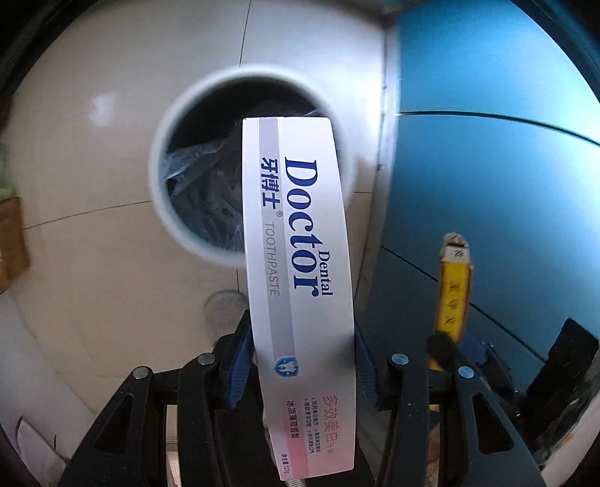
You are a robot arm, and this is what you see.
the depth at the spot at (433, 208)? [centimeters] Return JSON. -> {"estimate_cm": 40.2}
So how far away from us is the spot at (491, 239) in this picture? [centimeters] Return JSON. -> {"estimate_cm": 28.5}
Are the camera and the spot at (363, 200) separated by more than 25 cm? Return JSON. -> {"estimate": true}
